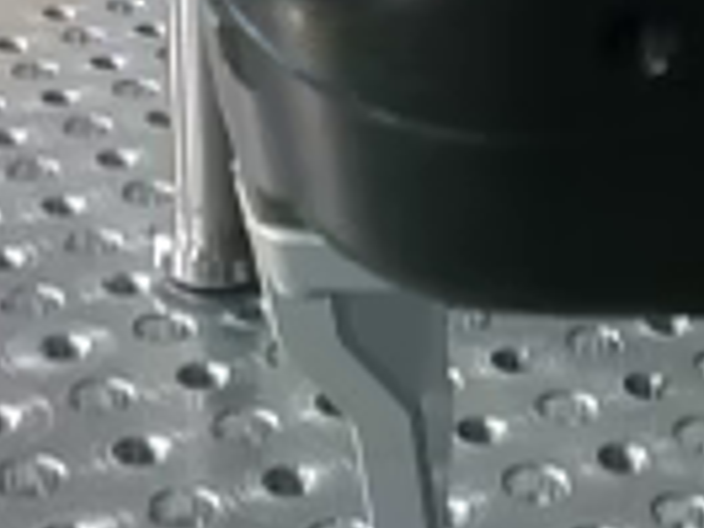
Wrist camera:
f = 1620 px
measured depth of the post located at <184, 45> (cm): 24.1
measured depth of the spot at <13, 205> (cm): 27.7
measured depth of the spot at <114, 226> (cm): 27.2
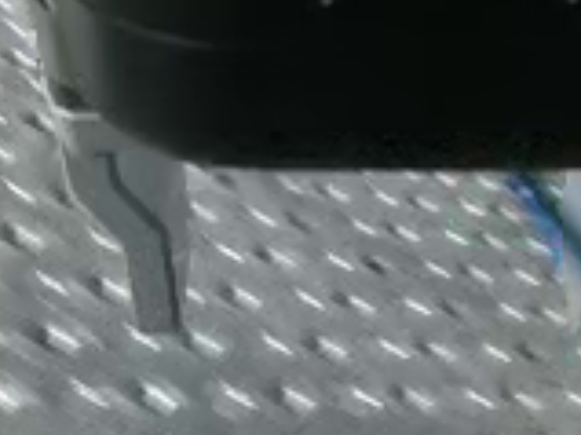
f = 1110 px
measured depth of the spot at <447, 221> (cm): 29.0
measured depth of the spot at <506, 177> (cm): 32.6
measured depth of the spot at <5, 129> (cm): 24.5
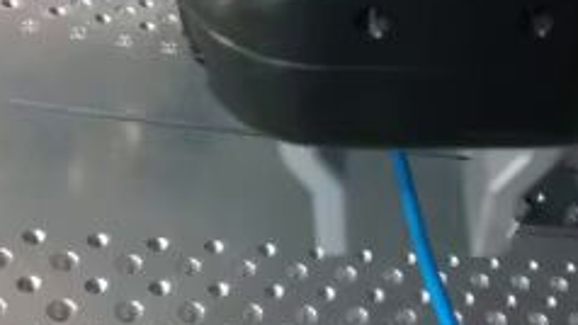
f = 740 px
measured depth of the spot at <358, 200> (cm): 31.5
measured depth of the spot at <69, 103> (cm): 31.2
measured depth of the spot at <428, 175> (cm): 34.1
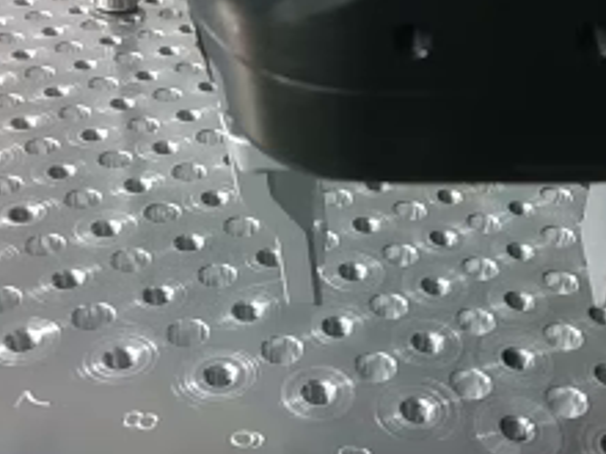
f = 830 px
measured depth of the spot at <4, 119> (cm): 24.7
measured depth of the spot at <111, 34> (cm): 29.9
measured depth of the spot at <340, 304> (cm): 18.9
